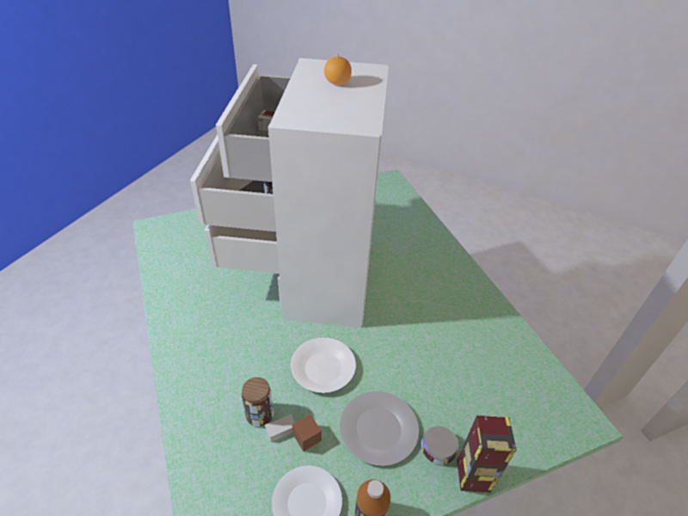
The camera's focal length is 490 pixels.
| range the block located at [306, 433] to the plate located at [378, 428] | 0.2 metres |
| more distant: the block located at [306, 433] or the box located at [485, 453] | the block |
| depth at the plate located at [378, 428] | 1.2 metres |
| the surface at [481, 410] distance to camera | 1.3 metres |
